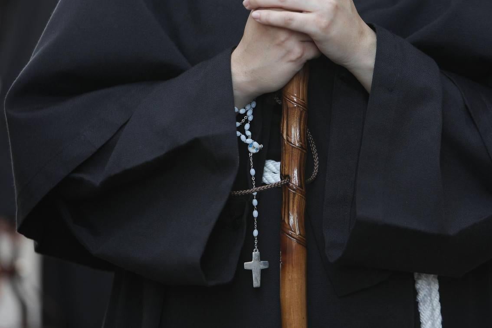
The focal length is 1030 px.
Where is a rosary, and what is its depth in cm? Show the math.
Position in the image: (251, 149)
Edge pixels: (247, 103), (258, 286)
Size in the image = sqrt((258 - 247)^2 + (286 - 103)^2) = 183 px
Real size: about 22.3 cm
Depth = focal length * real size / size in the image = 1030 * 22.3 / 183 = 125.5 cm
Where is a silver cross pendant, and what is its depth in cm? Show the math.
Position in the image: (256, 267)
Edge pixels: (255, 287), (256, 249)
Size in the image = sqrt((256 - 255)^2 + (287 - 249)^2) = 38 px
Real size: about 4.5 cm
Depth = focal length * real size / size in the image = 1030 * 4.5 / 38 = 122.0 cm
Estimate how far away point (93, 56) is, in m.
1.29
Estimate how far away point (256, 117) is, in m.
1.28
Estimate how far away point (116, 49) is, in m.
1.30
